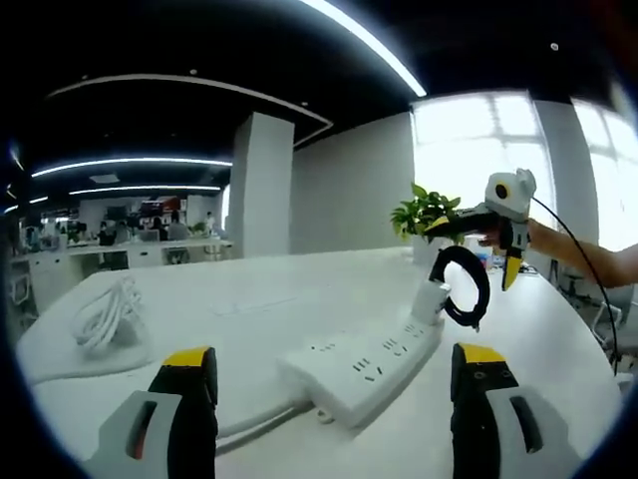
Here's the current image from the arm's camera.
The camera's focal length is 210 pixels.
Q: Tell me: the surface at (214, 401) or the surface at (203, 189), which is nearer the camera? Reply in plain English.
A: The surface at (214, 401) is the nearer one.
Q: Which is at less depth: the surface at (371, 88) or the surface at (428, 385)? Reply in plain English.
A: Looks like the surface at (428, 385).
Q: What's the camera's distance to the surface at (391, 112)? Reply in plain English.
A: Close to 2.33 m.
Q: Distance of the surface at (194, 288) from the lens? Reply in plain English.
A: 0.41 m from the camera.
